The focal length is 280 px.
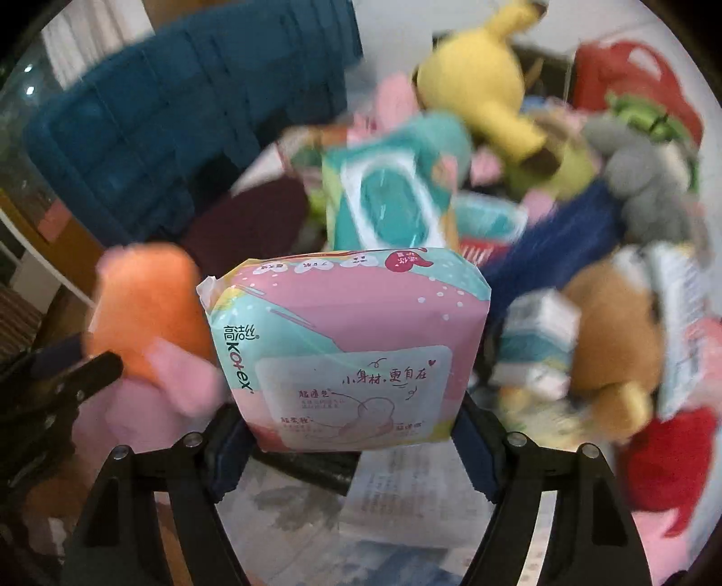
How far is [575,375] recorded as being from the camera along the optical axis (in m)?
0.141

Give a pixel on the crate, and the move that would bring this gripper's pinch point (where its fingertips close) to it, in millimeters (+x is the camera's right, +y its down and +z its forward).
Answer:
(181,126), offset (-183, -227, 73)

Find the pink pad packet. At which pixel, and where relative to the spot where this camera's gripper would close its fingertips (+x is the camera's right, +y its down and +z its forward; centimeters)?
[348,347], offset (-0.3, -2.6, -5.5)

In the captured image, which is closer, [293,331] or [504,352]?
[293,331]

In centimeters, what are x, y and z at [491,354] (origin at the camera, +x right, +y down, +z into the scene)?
(9.1, 3.0, 16.9)

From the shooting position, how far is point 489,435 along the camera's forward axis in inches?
2.95

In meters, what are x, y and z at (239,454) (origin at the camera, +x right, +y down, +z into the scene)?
(-0.040, 0.050, 0.081)

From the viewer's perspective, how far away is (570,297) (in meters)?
0.151

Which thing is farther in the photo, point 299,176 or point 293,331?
point 299,176

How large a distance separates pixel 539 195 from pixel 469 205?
7.5cm

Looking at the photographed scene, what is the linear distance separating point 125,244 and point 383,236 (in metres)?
0.262

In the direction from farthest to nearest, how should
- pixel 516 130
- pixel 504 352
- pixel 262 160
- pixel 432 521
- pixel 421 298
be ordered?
pixel 262 160, pixel 516 130, pixel 504 352, pixel 432 521, pixel 421 298

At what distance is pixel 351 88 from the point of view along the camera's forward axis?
613 millimetres

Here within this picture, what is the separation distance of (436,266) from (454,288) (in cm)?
1.0

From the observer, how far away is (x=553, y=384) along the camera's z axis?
0.415 feet

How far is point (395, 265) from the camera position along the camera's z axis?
79 millimetres

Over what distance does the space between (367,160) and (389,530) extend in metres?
0.245

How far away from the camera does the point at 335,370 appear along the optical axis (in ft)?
0.253

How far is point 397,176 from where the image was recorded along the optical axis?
19.6cm
